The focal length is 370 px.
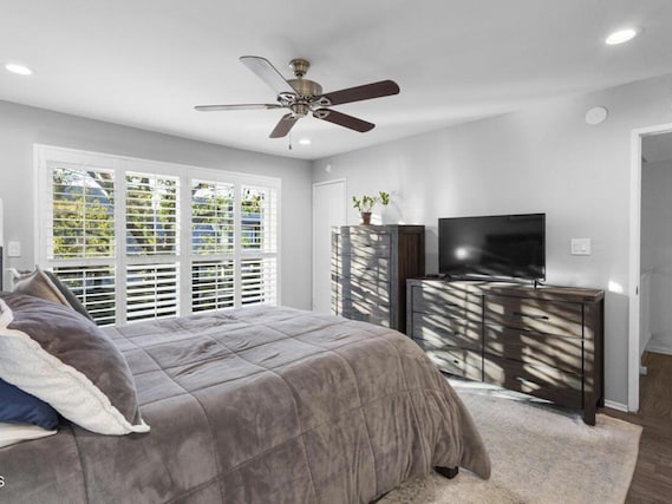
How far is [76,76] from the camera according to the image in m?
2.71

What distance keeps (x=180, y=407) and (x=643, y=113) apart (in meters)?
3.66

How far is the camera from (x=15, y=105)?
10.6 feet

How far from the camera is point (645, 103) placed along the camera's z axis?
2848 mm

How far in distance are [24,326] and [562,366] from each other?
10.6 feet

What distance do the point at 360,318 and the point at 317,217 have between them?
6.30 ft

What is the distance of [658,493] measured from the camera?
1.99m

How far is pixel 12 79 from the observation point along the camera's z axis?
2.77 m

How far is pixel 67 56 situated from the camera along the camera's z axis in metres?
2.42

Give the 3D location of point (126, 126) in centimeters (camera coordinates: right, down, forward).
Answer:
(-223, -133, 390)

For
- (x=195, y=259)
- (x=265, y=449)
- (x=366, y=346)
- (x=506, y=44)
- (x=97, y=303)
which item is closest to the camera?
(x=265, y=449)

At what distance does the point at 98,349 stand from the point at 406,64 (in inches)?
98.1

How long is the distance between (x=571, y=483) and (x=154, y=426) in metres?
2.21

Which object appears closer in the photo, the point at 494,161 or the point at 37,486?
the point at 37,486

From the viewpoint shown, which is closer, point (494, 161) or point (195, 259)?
point (494, 161)

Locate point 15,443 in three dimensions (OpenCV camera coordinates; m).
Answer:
(-0.85, 0.51, 0.97)

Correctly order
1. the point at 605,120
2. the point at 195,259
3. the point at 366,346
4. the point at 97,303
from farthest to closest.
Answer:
the point at 195,259 → the point at 97,303 → the point at 605,120 → the point at 366,346

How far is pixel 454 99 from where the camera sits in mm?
3231

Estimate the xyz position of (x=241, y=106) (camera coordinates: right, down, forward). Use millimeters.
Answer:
(-603, -925, 2341)

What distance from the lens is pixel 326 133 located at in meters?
4.19

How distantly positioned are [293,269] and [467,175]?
275 centimetres

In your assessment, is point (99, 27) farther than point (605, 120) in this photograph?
No

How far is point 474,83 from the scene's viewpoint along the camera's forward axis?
114 inches
